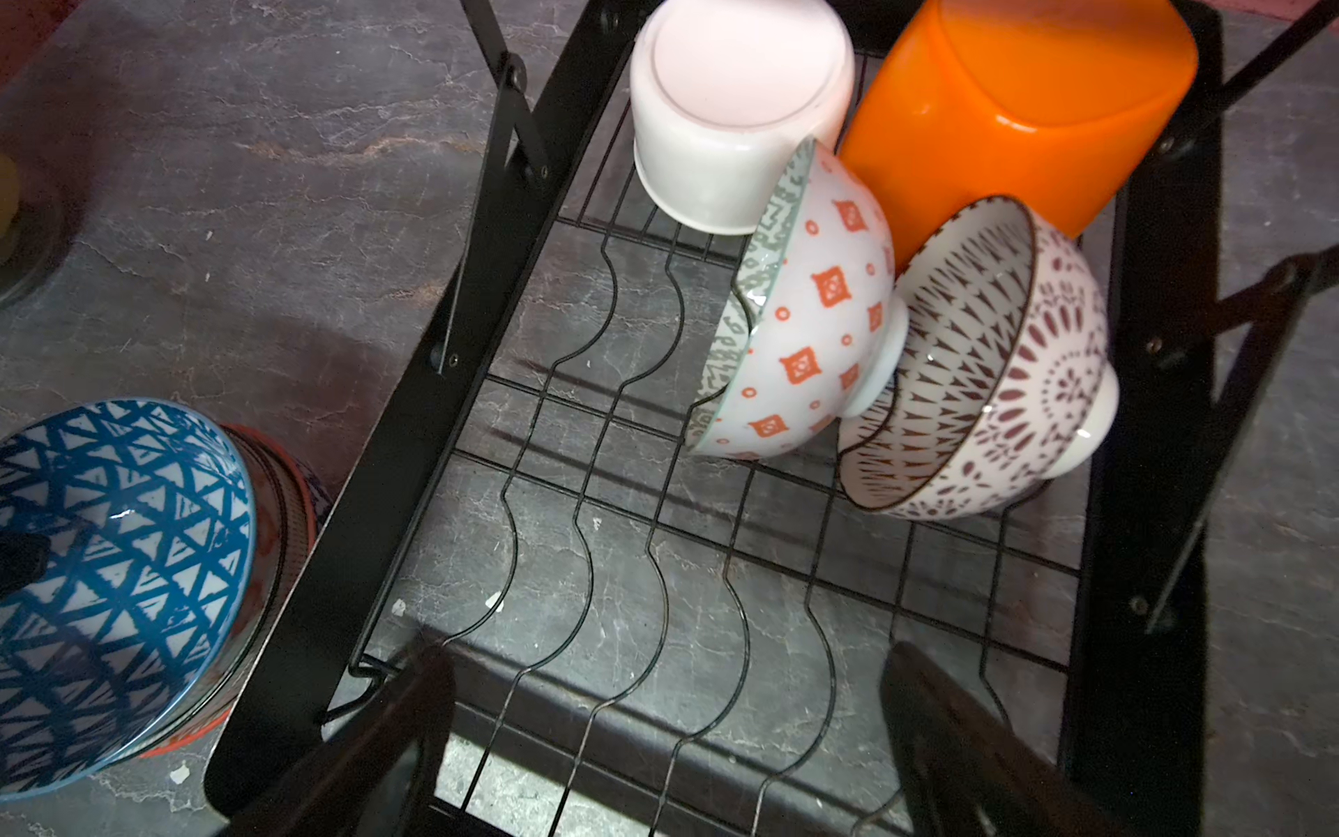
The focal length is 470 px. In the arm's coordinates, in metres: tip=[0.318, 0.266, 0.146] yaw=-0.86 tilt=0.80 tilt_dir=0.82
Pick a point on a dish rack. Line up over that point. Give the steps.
Dish rack: at (667, 605)
Spot straight below the gripper: (687, 618)
Offset right in the picture ≈ -0.008 m
Offset up in the picture ≈ 0.006 m
Picture right, in the arm's axes = (cos(yaw), sin(yaw)) = (cos(-0.86), sin(-0.86)) = (0.652, -0.758)
Picture up, in the arm's axes = (-sin(yaw), cos(yaw)) = (0.758, 0.652)
Move = offset right × picture right + offset up × picture up = -0.008 × (0.652, -0.758) + 0.006 × (0.758, 0.652) = (-0.001, 0.010) m
Goal = tip + move = (0.318, 0.266) + (-0.001, 0.010) = (0.317, 0.276) m
Distance to move = √((-0.001)² + 0.010²) = 0.010 m
Lined up before moving (within 0.02 m)? 0.010 < 0.02, so yes
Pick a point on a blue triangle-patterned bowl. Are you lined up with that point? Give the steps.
Blue triangle-patterned bowl: at (123, 478)
Spot straight below the gripper: (687, 618)
Offset right in the picture ≈ -0.232 m
Offset up in the picture ≈ 0.054 m
Picture right, in the arm's axes = (cos(yaw), sin(yaw)) = (cos(-0.86), sin(-0.86)) = (0.652, -0.758)
Picture up, in the arm's axes = (-sin(yaw), cos(yaw)) = (0.758, 0.652)
Move = offset right × picture right + offset up × picture up = -0.232 × (0.652, -0.758) + 0.054 × (0.758, 0.652) = (-0.110, 0.211) m
Goal = tip + move = (0.318, 0.266) + (-0.110, 0.211) = (0.208, 0.477) m
Distance to move = √((-0.110)² + 0.211²) = 0.238 m
Lined up (within 0.02 m)? 0.238 ≥ 0.02, so no
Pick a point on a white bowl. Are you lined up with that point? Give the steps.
White bowl: at (741, 68)
Spot straight below the gripper: (687, 618)
Offset right in the picture ≈ 0.032 m
Offset up in the picture ≈ 0.215 m
Picture right, in the arm's axes = (cos(yaw), sin(yaw)) = (cos(-0.86), sin(-0.86)) = (0.652, -0.758)
Picture up, in the arm's axes = (-sin(yaw), cos(yaw)) = (0.758, 0.652)
Move = offset right × picture right + offset up × picture up = 0.032 × (0.652, -0.758) + 0.215 × (0.758, 0.652) = (0.184, 0.116) m
Goal = tip + move = (0.318, 0.266) + (0.184, 0.116) = (0.502, 0.382) m
Distance to move = √(0.184² + 0.116²) = 0.218 m
Lined up (within 0.02 m)? 0.218 ≥ 0.02, so no
